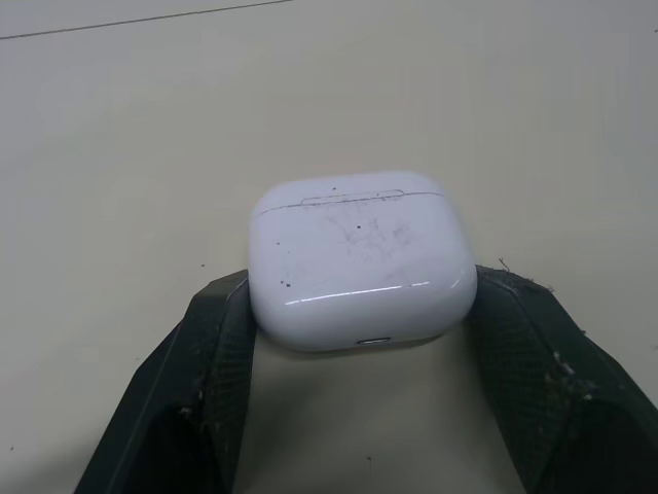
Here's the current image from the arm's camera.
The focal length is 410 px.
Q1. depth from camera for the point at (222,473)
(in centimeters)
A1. It's 6.5 cm away.

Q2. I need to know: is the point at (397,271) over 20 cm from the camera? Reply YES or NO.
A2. NO

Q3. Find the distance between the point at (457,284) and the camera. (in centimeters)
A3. 8.5 cm or so.

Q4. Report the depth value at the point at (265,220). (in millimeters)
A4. Approximately 94 mm.

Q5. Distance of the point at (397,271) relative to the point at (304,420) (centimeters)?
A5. 3.9 cm or so.

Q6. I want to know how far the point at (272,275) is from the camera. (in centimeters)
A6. Roughly 8.5 cm.

